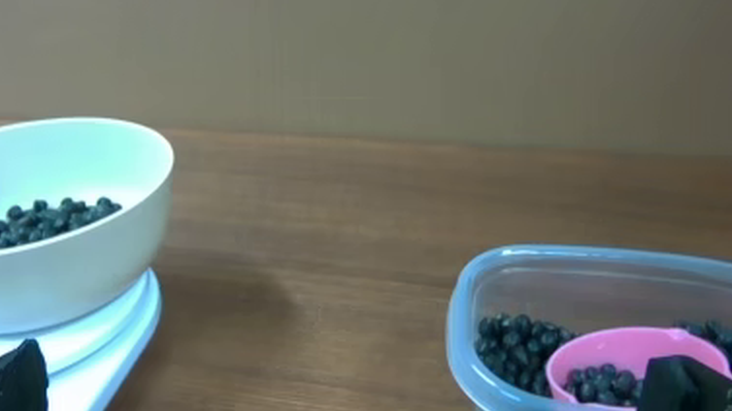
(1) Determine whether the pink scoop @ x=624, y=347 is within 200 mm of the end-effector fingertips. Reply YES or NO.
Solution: NO
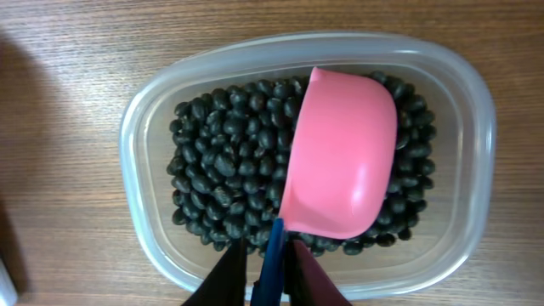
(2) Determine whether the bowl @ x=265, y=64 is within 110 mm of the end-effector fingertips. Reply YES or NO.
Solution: YES
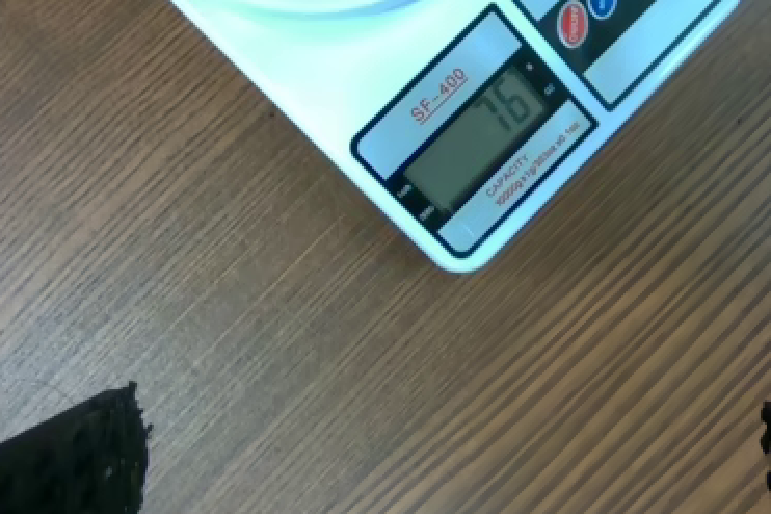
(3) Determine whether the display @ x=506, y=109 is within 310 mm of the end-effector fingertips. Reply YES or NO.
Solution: YES
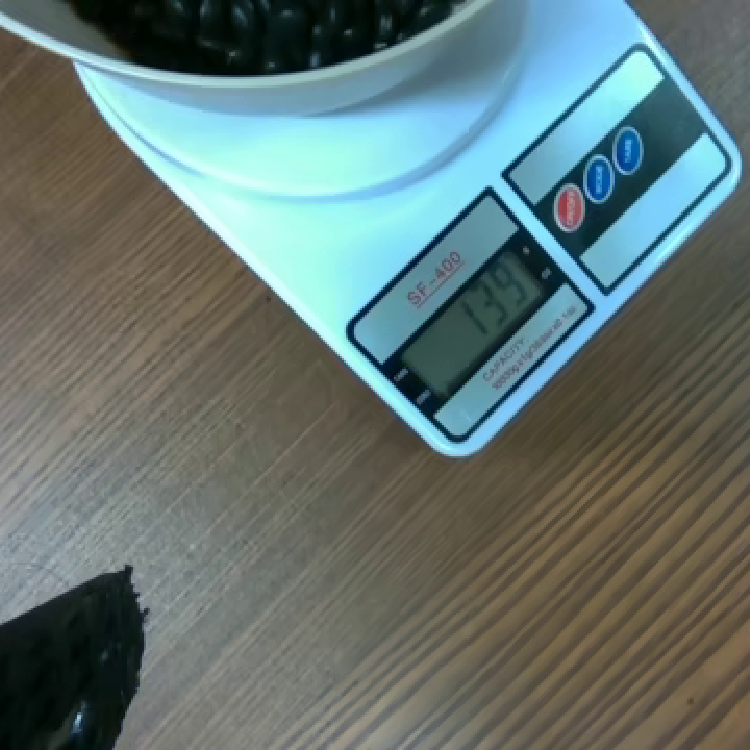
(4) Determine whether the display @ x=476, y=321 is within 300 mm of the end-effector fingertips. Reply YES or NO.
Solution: YES
